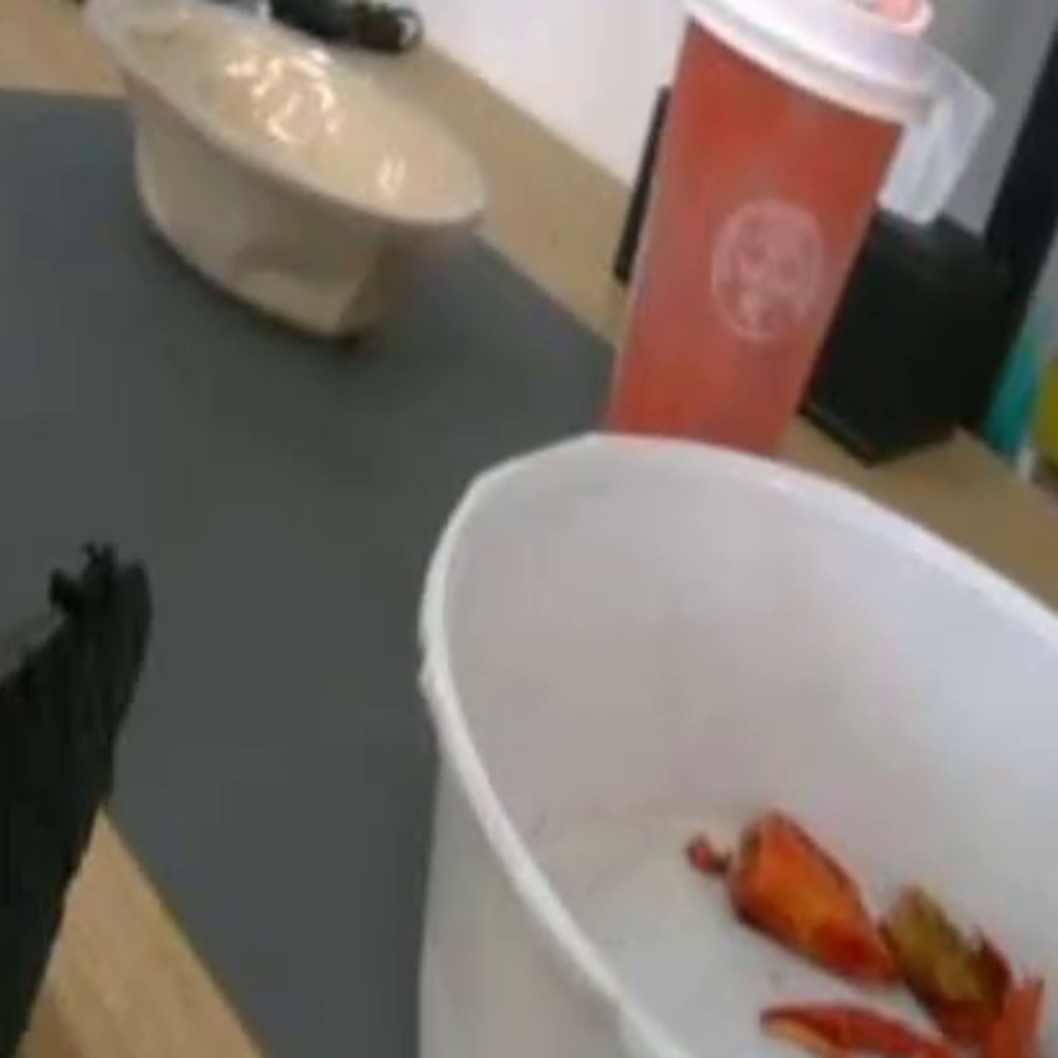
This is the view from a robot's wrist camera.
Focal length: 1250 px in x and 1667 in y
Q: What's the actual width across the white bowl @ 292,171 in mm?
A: About 163 mm across.
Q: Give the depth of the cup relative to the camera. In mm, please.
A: The cup sits about 393 mm away.
